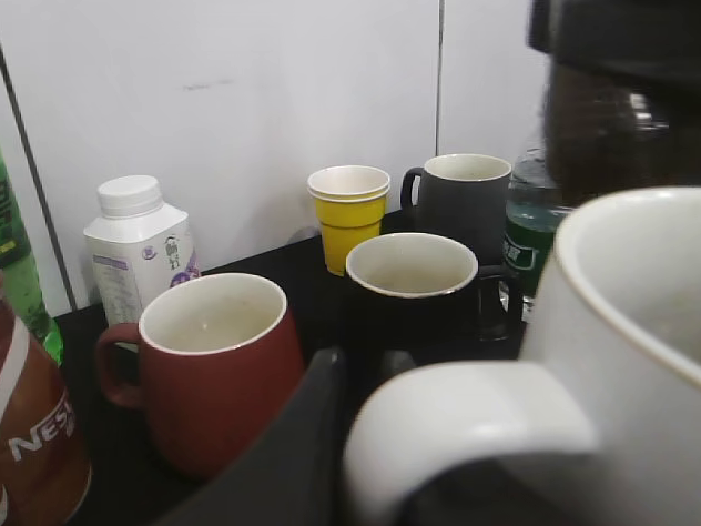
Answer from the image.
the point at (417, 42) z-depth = 557 mm
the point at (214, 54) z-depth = 437 mm
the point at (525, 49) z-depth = 658 mm
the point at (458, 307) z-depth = 299 mm
